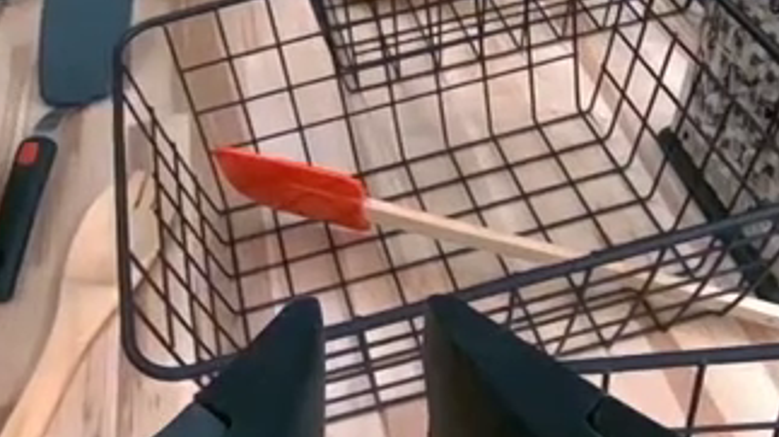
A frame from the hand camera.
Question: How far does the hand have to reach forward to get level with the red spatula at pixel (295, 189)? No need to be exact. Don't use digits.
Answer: twenty-nine centimetres

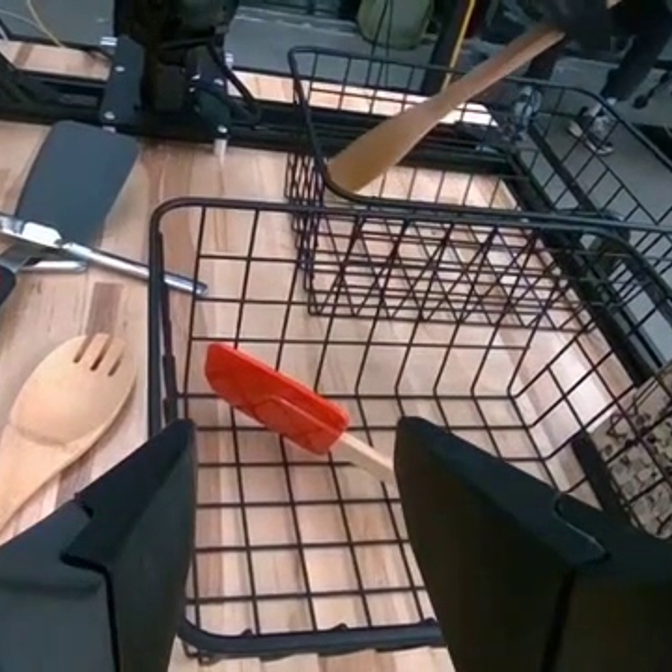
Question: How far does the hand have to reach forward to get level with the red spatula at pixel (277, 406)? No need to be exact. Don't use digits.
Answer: twenty centimetres

